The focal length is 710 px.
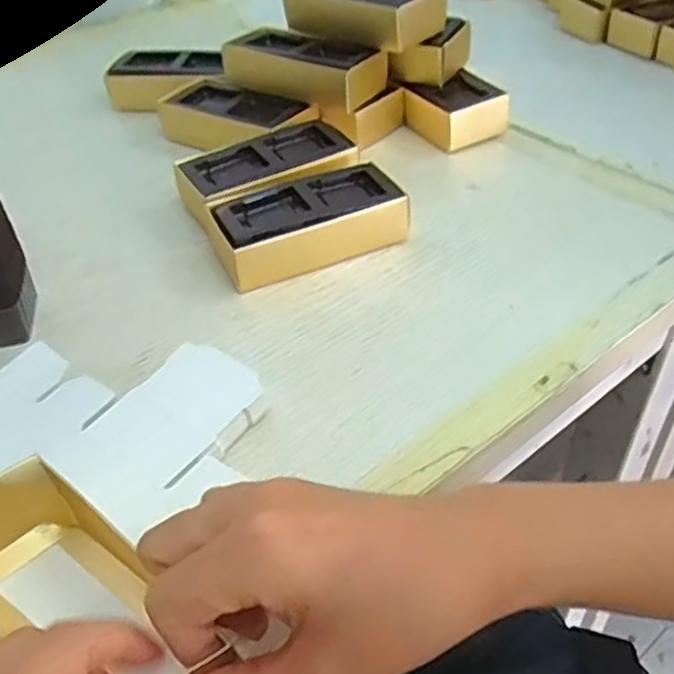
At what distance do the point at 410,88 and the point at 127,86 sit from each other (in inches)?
9.59

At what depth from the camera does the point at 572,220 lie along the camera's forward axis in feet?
1.493

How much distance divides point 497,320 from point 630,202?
0.526 feet

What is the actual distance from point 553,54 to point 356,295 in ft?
1.373

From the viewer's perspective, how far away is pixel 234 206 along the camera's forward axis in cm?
43.6

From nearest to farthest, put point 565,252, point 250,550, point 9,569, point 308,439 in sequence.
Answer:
point 250,550
point 9,569
point 308,439
point 565,252

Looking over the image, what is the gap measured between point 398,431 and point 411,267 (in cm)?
13.4

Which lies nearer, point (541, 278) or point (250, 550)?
point (250, 550)

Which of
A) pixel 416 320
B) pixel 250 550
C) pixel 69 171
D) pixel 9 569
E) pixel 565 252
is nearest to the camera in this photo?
pixel 250 550

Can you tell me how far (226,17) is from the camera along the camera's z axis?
31.28 inches

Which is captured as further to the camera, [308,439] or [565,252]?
[565,252]

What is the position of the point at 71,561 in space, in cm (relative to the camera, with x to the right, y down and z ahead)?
(-10.3, 8.7, 27.7)

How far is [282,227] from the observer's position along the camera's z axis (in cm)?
40.6

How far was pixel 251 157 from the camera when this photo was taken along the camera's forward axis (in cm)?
48.3

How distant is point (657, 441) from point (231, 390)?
1.261 ft

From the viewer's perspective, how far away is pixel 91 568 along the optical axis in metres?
0.274

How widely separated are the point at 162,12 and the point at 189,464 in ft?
2.231

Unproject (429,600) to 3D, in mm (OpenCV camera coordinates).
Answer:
(28, 78, 209)

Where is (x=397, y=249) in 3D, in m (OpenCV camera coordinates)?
(0.038, -0.055, 0.443)

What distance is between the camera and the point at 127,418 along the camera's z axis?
32.7 centimetres

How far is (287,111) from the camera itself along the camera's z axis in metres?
0.540

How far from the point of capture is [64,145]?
606mm

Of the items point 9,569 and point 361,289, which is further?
point 361,289
